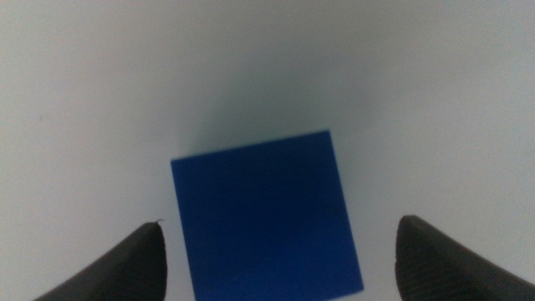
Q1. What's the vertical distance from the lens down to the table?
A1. 165 millimetres

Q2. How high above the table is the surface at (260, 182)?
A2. 24 millimetres

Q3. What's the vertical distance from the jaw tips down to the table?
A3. 46 millimetres

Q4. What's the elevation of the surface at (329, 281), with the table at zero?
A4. 22 millimetres

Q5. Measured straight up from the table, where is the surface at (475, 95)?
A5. 0 millimetres

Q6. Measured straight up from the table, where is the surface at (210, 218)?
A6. 25 millimetres

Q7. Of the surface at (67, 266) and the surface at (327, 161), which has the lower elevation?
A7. The surface at (67, 266)

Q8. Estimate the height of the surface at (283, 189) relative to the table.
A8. 24 millimetres

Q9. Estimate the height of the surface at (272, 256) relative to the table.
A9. 25 millimetres

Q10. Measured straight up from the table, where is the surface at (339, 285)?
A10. 22 millimetres

